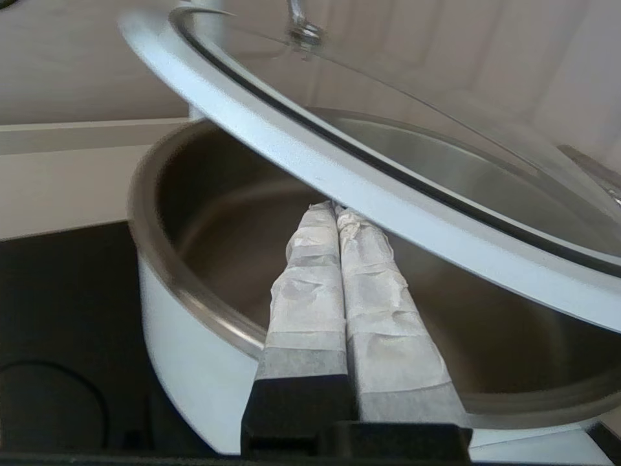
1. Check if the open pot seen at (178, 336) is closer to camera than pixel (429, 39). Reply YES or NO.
YES
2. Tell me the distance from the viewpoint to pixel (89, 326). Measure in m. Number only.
0.288
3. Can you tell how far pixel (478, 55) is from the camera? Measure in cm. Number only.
46.4
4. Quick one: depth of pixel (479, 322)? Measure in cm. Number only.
34.3
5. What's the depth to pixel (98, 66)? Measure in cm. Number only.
51.0
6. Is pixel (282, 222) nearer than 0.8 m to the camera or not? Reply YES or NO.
YES
